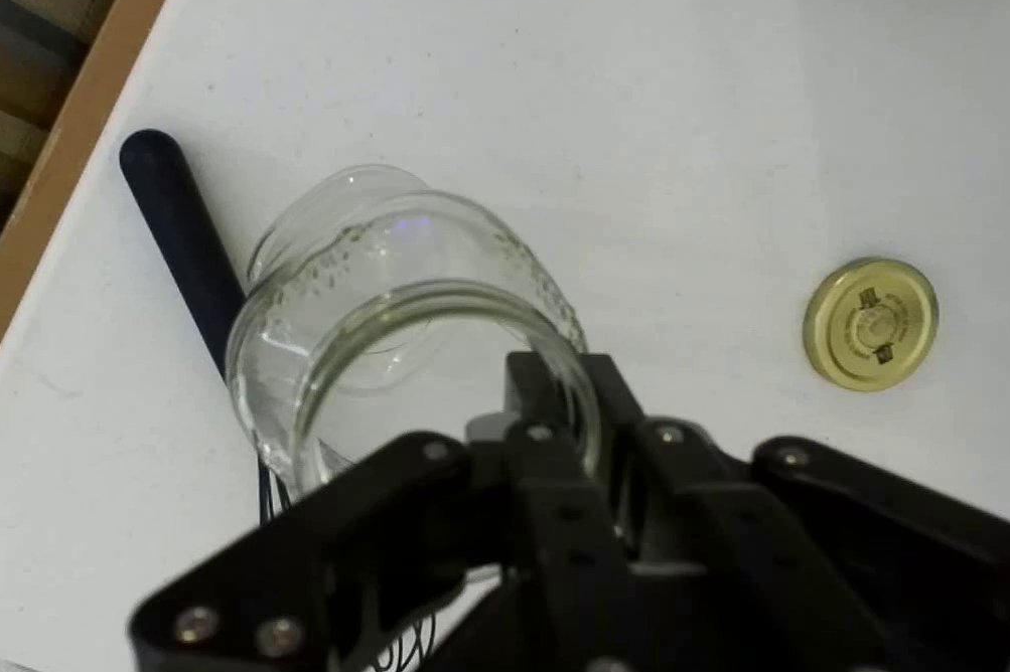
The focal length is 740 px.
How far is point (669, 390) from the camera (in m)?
0.355
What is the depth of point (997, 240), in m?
0.365
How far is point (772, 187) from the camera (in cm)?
34.2
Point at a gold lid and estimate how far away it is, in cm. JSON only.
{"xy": [869, 323], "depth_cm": 35.2}
